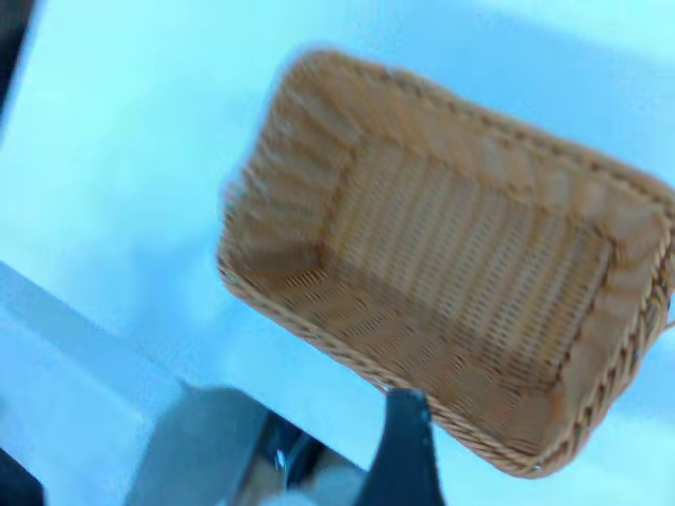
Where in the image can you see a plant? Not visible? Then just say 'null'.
null

is the camera less than 300 mm away from point <462, 272>
No.

The brown basket at <465, 263> is how far from the camera? Not visible? Then just say 'null'.
545 mm.

